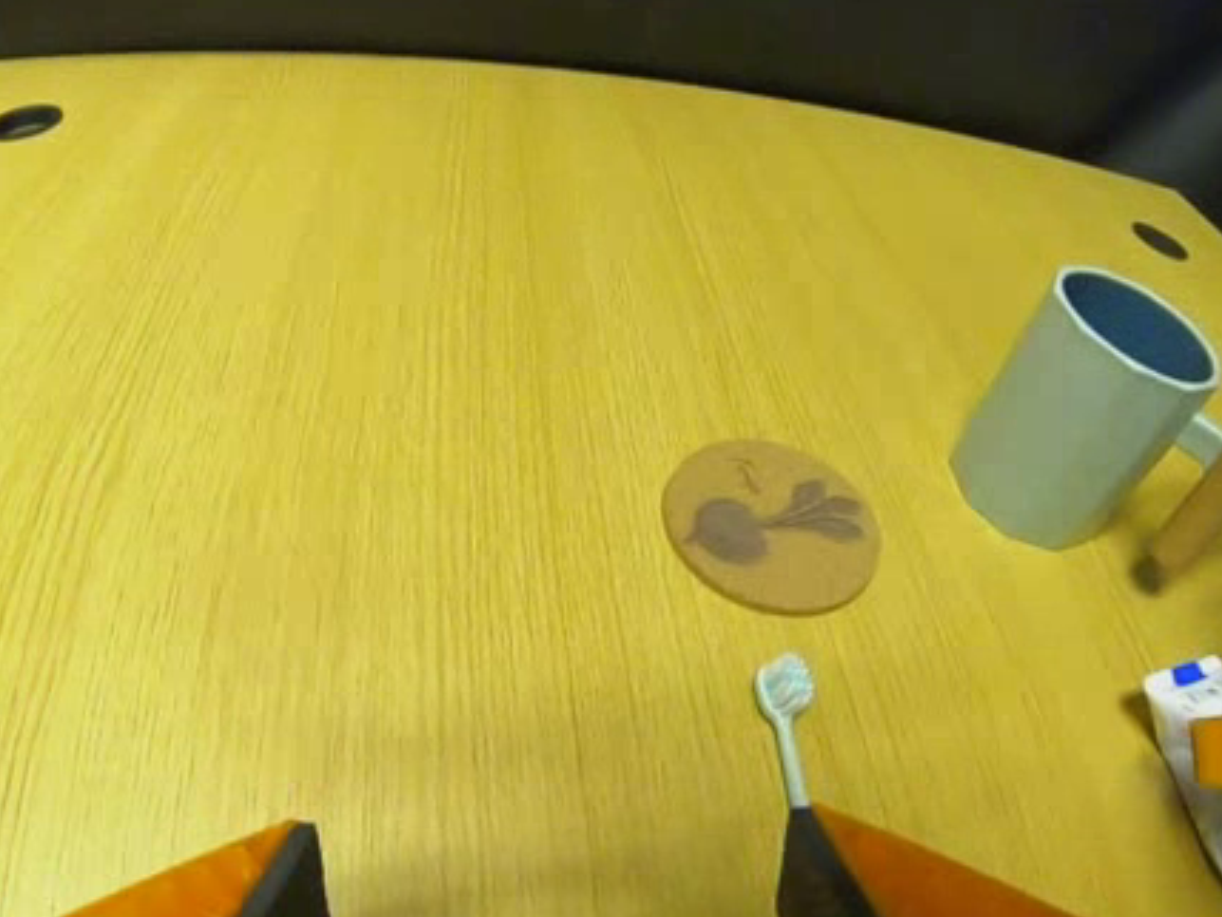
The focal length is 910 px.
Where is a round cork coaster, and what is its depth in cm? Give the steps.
Location: (770, 522)
Endpoints: (663, 492), (877, 563)
Size in pixels = √((877 - 663)² + (563 - 492)²) = 225 px
True size ≈ 8.3 cm
Distance from the camera = focal length · true size / size in pixels = 910 · 8.3 / 225 = 33.6 cm
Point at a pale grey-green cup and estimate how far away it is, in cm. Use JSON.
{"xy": [1112, 365], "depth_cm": 27.1}
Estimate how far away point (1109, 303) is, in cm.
31.8
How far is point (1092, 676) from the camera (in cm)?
28.3
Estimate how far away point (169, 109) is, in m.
0.51
